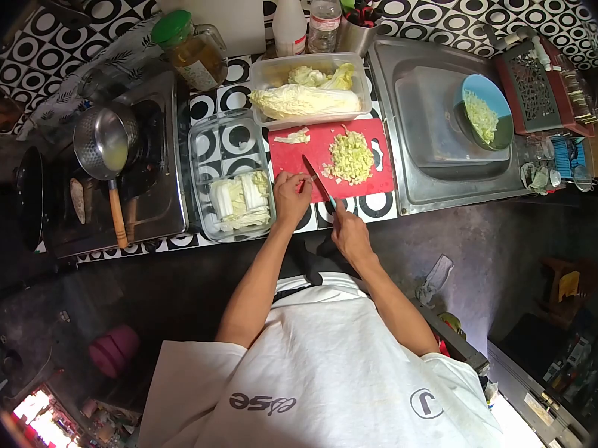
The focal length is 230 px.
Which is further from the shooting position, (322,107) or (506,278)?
(506,278)

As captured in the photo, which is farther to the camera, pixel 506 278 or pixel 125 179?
pixel 506 278

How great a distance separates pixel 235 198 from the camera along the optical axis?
500mm

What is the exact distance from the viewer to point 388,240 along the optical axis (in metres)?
1.370

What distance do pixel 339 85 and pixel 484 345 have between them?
2.436 metres

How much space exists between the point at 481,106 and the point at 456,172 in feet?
0.812

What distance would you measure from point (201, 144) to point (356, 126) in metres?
0.373

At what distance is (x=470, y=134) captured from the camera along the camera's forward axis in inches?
16.57

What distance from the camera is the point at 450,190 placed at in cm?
51.6

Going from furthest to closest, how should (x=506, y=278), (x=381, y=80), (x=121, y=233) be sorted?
(x=506, y=278), (x=381, y=80), (x=121, y=233)

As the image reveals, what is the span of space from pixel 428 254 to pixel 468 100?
118.6 centimetres

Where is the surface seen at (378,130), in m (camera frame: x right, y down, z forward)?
(0.193, -0.230, 0.507)

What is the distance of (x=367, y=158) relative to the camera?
49.7 cm

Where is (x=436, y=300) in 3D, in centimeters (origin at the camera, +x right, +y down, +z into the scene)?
(100.4, 56.3, 140.1)

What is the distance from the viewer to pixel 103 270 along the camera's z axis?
1369mm

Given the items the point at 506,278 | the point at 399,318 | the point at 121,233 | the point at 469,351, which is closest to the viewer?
the point at 399,318

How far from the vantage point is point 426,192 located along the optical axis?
20.33 inches

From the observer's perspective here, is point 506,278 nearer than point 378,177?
No

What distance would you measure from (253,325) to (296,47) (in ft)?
1.875

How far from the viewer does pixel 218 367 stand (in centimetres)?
24.2

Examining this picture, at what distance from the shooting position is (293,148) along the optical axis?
0.512m

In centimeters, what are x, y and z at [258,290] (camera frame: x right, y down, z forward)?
(-7.0, 11.3, 37.6)

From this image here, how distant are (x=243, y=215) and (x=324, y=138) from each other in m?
0.257
